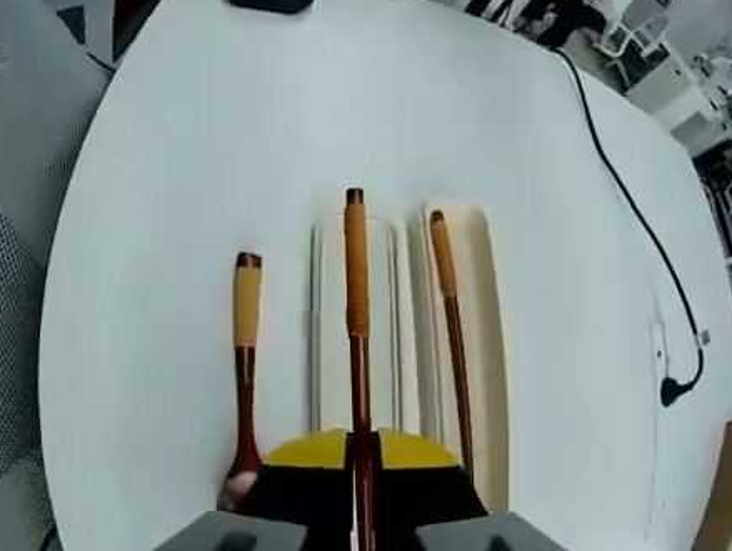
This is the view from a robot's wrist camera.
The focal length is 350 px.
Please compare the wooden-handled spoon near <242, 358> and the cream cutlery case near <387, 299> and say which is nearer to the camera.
the wooden-handled spoon
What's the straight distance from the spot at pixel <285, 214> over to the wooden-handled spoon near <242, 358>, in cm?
9.5 centimetres
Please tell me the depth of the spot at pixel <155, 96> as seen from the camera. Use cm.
21.5 centimetres
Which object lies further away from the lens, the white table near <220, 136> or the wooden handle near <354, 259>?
the white table
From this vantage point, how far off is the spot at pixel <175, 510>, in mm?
148 millimetres
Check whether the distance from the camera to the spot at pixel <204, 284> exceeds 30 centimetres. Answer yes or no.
no
